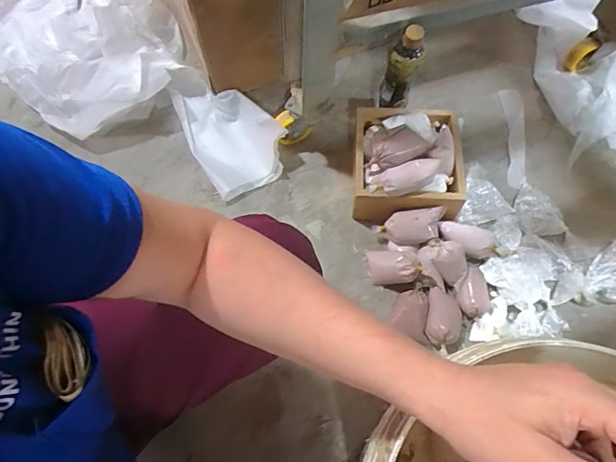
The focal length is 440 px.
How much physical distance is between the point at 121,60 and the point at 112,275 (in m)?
0.683

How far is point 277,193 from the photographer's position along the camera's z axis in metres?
0.821

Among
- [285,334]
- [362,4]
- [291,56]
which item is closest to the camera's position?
[285,334]

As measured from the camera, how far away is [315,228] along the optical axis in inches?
31.06

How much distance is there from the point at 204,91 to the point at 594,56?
2.613 ft

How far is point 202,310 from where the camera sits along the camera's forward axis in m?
0.333

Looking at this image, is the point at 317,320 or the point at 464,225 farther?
the point at 464,225

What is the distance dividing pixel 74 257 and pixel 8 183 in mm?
55

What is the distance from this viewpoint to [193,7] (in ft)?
2.230

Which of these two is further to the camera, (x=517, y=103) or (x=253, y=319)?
(x=517, y=103)

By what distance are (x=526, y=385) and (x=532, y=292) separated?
50.8cm

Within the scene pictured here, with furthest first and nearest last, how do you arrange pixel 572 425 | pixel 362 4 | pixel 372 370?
pixel 362 4 → pixel 372 370 → pixel 572 425

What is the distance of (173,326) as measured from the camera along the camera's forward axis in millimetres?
390

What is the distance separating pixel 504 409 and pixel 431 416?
4.0 cm

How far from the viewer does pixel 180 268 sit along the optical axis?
304mm

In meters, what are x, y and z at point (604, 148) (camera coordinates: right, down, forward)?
(0.575, -0.159, 0.845)

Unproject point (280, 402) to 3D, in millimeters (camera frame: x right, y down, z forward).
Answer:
(-42, 263, 675)

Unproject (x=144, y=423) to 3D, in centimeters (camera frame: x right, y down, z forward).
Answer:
(-15.9, 18.8, 42.9)

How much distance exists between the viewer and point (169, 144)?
33.73 inches

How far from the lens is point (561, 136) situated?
33.77 inches

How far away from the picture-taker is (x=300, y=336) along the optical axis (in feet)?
0.961

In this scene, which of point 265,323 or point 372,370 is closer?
point 372,370

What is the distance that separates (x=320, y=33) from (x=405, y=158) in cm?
24.4
